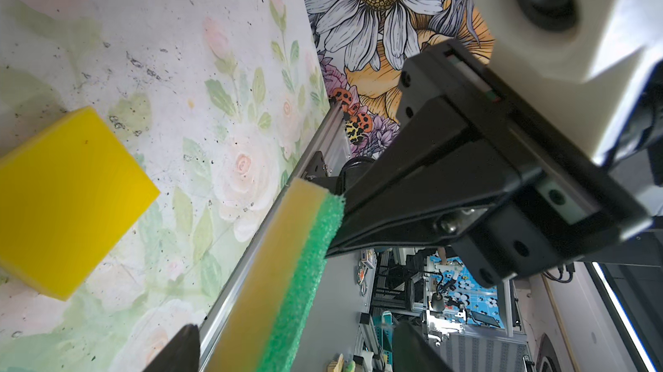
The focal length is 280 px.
To be level with the yellow sponge near 45,211, the gripper must still advance 6.8 centimeters.
For the fingers to line up with the yellow sponge near 45,211, the hand should shift 13.9 centimeters left.
